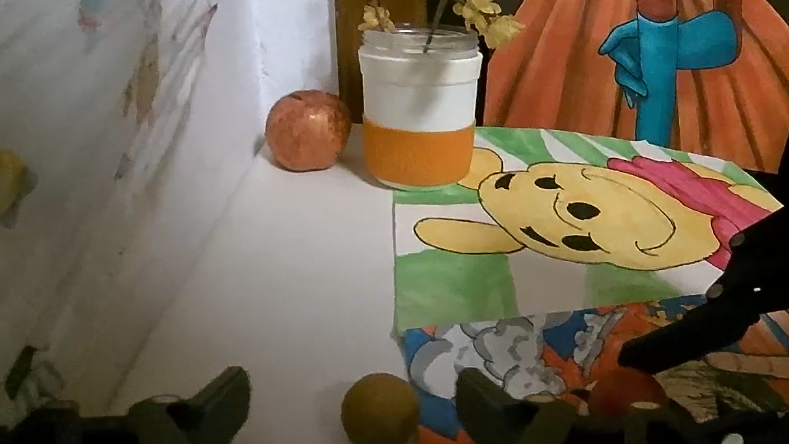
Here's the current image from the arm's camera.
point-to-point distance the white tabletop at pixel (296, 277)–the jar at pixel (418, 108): 13 cm.
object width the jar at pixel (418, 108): 7 cm.
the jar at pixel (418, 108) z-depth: 29 cm.
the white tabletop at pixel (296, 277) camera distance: 24 cm.
